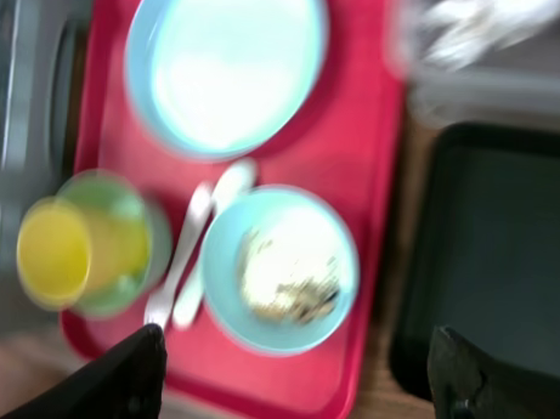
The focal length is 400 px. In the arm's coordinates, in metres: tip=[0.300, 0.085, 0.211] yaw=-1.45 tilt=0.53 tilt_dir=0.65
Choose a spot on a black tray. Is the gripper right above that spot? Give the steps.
Black tray: pixel (549, 267)
Going straight down, the gripper lands at: (377, 252)
Error right in the image ≈ 0.115 m
Error up in the image ≈ -0.007 m
Image right, in the arm's axes = (cos(yaw), sin(yaw)) = (cos(-1.45), sin(-1.45)) = (0.121, -0.993)
Image up, in the arm's axes = (-sin(yaw), cos(yaw)) = (0.993, 0.121)
Move = error right × image right + error up × image up = 0.115 × (0.121, -0.993) + (-0.007) × (0.993, 0.121) = (0.007, -0.115) m
Target = tip + move = (0.300, 0.085) + (0.007, -0.115) = (0.307, -0.030) m
Distance to move = √(0.007² + (-0.115)²) = 0.115 m
Lined up (within 0.02 m)? 0.115 ≥ 0.02, so no
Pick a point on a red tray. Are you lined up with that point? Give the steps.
Red tray: pixel (328, 156)
Going straight down, the gripper lands at: (377, 252)
Error right in the image ≈ -0.040 m
Error up in the image ≈ 0.075 m
Image right, in the arm's axes = (cos(yaw), sin(yaw)) = (cos(-1.45), sin(-1.45)) = (0.121, -0.993)
Image up, in the arm's axes = (-sin(yaw), cos(yaw)) = (0.993, 0.121)
Move = error right × image right + error up × image up = -0.040 × (0.121, -0.993) + 0.075 × (0.993, 0.121) = (0.070, 0.049) m
Target = tip + move = (0.300, 0.085) + (0.070, 0.049) = (0.370, 0.134) m
Distance to move = √(0.070² + 0.049²) = 0.085 m
Lined up (within 0.02 m)? 0.085 ≥ 0.02, so no
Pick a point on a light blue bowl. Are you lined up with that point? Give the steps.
Light blue bowl: pixel (273, 202)
Going straight down, the gripper lands at: (377, 252)
Error right in the image ≈ -0.073 m
Error up in the image ≈ 0.037 m
Image right, in the arm's axes = (cos(yaw), sin(yaw)) = (cos(-1.45), sin(-1.45)) = (0.121, -0.993)
Image up, in the arm's axes = (-sin(yaw), cos(yaw)) = (0.993, 0.121)
Move = error right × image right + error up × image up = -0.073 × (0.121, -0.993) + 0.037 × (0.993, 0.121) = (0.028, 0.077) m
Target = tip + move = (0.300, 0.085) + (0.028, 0.077) = (0.328, 0.162) m
Distance to move = √(0.028² + 0.077²) = 0.082 m
Lined up (within 0.02 m)? 0.082 ≥ 0.02, so no
